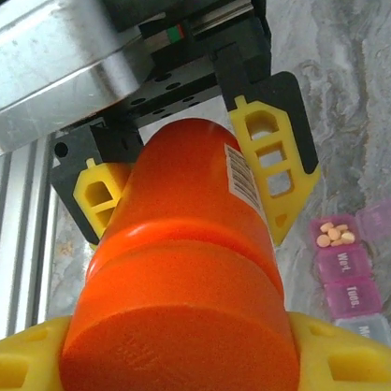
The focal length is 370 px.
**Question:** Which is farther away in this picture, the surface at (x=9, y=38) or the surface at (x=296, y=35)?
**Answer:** surface at (x=296, y=35)

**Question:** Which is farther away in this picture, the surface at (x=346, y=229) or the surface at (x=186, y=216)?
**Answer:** surface at (x=346, y=229)

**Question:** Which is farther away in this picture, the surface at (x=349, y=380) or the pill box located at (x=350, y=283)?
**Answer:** pill box located at (x=350, y=283)

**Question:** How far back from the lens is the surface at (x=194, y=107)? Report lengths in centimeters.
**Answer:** 40

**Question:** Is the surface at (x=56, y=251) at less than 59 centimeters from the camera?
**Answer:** Yes

